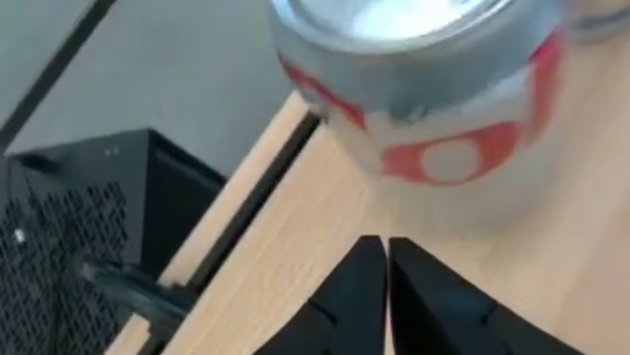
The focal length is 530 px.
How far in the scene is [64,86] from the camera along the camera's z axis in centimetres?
153.9

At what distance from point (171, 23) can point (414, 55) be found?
4.896ft

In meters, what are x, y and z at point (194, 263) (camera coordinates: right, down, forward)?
(-0.057, 0.041, 0.255)

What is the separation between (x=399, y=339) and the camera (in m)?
0.091

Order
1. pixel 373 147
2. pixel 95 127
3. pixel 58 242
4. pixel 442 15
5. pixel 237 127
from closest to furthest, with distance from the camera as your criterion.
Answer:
1. pixel 442 15
2. pixel 373 147
3. pixel 58 242
4. pixel 237 127
5. pixel 95 127

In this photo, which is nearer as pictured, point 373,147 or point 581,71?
point 373,147

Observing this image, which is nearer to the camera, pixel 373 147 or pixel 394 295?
pixel 394 295

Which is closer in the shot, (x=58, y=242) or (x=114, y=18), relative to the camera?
(x=58, y=242)

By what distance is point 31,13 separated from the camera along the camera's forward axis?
168.6 cm

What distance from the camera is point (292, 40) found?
9.7 centimetres

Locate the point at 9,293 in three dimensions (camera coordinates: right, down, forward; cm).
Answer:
(-36.1, 13.7, 64.0)

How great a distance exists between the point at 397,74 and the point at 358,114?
0.044 feet

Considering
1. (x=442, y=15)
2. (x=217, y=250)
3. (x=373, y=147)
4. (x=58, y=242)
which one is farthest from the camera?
(x=58, y=242)

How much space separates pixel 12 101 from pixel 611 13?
1.740 meters

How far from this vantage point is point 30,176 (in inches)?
27.30

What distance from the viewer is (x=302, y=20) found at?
0.314ft

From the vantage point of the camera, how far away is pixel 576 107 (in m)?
0.189

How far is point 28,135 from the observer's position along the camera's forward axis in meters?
1.528

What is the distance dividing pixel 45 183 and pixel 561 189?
0.670m

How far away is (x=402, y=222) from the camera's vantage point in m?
0.196

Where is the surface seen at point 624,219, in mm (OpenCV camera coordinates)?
(103, 14, 172)

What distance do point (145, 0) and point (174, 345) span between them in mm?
1503

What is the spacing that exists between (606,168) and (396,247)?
118 mm
